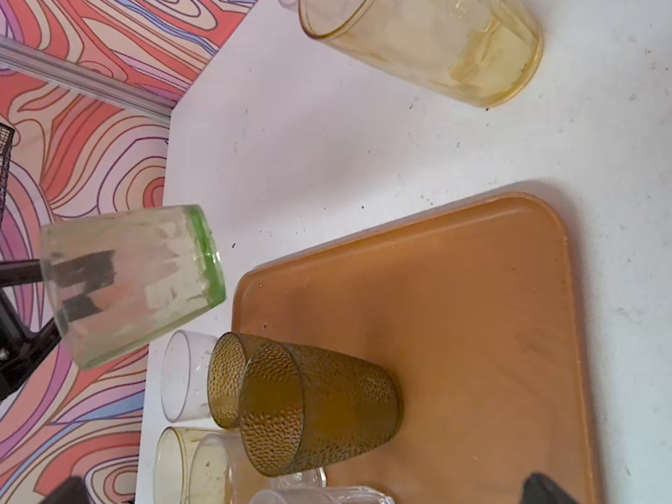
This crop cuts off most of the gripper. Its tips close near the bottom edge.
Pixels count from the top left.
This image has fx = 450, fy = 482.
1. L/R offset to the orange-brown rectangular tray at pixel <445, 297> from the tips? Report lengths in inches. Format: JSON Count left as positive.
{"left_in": -4.1}
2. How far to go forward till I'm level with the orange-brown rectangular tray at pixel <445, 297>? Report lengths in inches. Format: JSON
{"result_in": 7.7}
